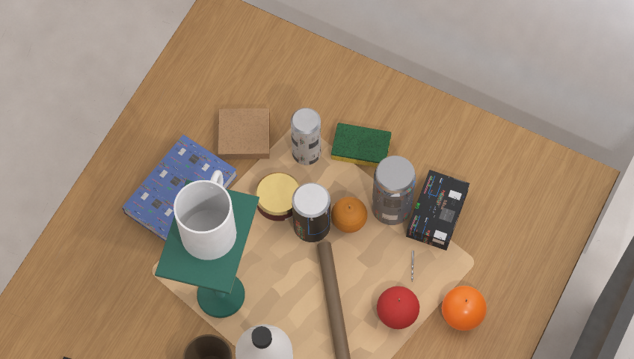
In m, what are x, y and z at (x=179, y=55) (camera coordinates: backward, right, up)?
(-2.489, -0.262, 0.237)

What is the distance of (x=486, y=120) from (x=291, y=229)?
0.422 metres

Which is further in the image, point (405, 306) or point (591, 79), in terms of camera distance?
point (591, 79)

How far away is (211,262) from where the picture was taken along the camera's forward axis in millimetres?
2008

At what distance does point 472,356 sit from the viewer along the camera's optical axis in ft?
7.337

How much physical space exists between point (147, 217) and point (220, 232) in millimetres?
417

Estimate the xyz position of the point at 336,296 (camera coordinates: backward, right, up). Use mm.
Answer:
(-2255, 34, -203)

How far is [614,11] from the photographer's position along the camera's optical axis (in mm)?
2176

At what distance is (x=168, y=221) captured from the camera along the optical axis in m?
2.313

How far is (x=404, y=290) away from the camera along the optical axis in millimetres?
2219

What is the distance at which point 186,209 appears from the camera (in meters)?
2.002

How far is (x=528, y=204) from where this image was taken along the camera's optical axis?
235.4 centimetres

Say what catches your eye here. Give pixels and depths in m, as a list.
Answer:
- book [169,182]: 2.345 m
- can [311,212]: 2.215 m

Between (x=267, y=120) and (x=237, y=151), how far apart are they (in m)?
0.084

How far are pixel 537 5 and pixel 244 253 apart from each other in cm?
67.3

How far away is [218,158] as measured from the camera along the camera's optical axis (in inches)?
93.08

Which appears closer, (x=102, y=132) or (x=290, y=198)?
(x=290, y=198)
